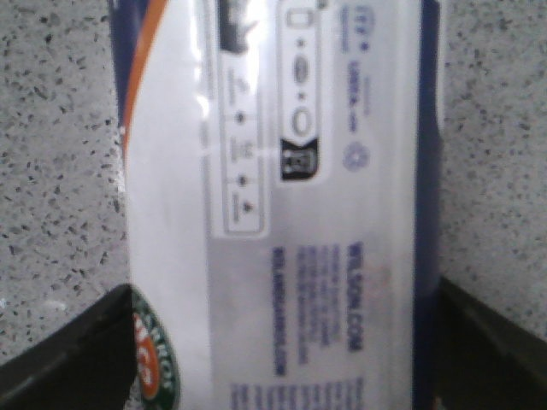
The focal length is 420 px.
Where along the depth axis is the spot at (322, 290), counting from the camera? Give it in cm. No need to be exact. 7cm
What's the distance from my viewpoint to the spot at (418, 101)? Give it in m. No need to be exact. 0.07m
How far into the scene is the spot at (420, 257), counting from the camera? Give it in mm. 78mm
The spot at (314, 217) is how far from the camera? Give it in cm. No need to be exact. 7cm
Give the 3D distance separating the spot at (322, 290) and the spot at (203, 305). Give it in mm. 20mm
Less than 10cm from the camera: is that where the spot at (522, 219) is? no
